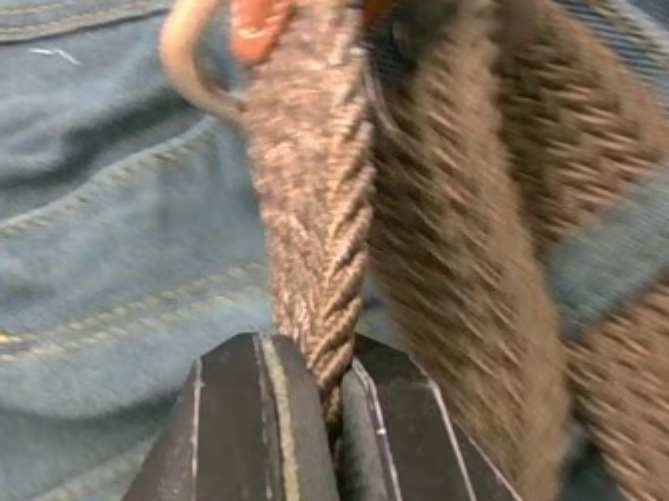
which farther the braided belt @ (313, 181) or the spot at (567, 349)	the spot at (567, 349)
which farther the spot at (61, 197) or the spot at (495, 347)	the spot at (61, 197)
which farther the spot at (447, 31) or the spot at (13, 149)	the spot at (13, 149)
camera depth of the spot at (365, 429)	7.2 cm
